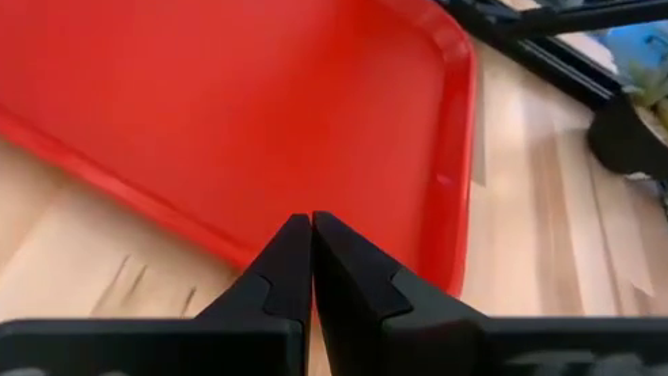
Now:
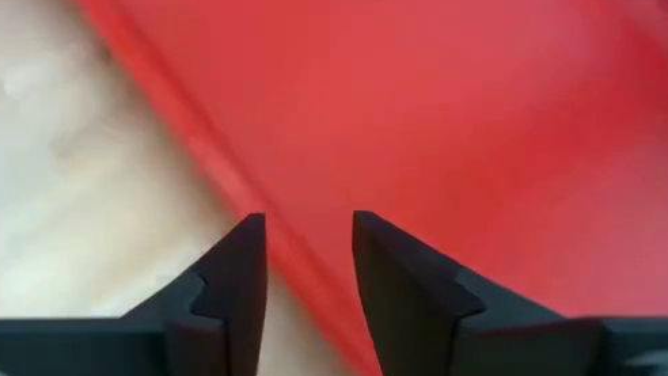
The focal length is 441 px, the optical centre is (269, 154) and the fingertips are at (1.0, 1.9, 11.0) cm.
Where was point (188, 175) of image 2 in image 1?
[36, 171]
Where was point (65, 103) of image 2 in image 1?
out of view
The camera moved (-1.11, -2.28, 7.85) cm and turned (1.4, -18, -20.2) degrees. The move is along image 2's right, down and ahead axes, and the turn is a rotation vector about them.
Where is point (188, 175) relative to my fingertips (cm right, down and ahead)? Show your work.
In image 1: (36, 171)
Lens distortion: small
Corrected for the turn = (36, 171) rotated by (-1.4, 18, 20.2) degrees = (196, 129)
Disparity in y = 129 − 175 = -46 px
Pixels from centre = 129 − 154 = -25 px
Depth = (focal length × move down − pixels from centre × move ahead) ÷ disparity = (441 × (-2.28) − (-25) × 7.85) ÷ (-46) = (-1005.48 − (-196.25)) ÷ (-46) = -809.23 ÷ (-46) = 17.6 cm
Right of the camera = (x − centre x) × depth ÷ focal length = (188 − 269) × 17.6 ÷ 441 = -3.2 cm
Down from the camera = (y − centre y) × depth ÷ focal length = (175 − 154) × 17.6 ÷ 441 = 0.8 cm
Offset = (right, down, depth) − fingertips = (-3.2, 0.8, 17.6) − (1.0, 1.9, 11.0) = (-4.2, -1.1, 6.6) cm
Between the fingers? no
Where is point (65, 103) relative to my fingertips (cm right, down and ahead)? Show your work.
In image 1: out of view, so can't triangulate
Estimated depth ≈ 16.5 cm
Right of the camera = (x − centre x) × depth ÷ focal length = (65 − 269) × 16.5 ÷ 441 = -7.6 cm
Down from the camera = (y − centre y) × depth ÷ focal length = (103 − 154) × 16.5 ÷ 441 = -1.9 cm
Offset = (right, down, depth) − fingertips = (-7.6, -1.9, 16.5) − (1.0, 1.9, 11.0) = (-8.6, -3.8, 5.5) cm
Between the fingers? no
